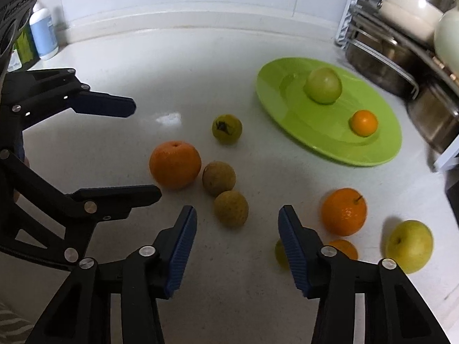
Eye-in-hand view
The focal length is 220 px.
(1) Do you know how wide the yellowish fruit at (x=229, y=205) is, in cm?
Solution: 2.5
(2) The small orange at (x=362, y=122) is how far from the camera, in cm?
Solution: 22.7
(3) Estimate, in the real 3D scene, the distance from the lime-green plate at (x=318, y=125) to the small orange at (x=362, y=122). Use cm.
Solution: 5.8
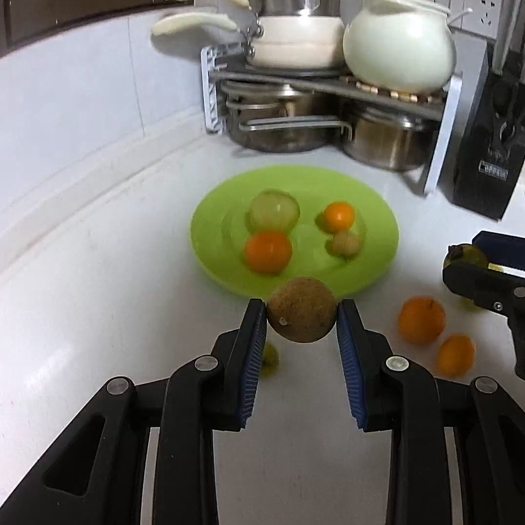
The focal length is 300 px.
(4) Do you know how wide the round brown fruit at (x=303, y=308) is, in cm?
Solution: 2.7
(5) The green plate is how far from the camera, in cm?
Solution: 31.5
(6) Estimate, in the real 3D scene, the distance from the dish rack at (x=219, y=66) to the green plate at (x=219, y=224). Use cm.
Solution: 30.6
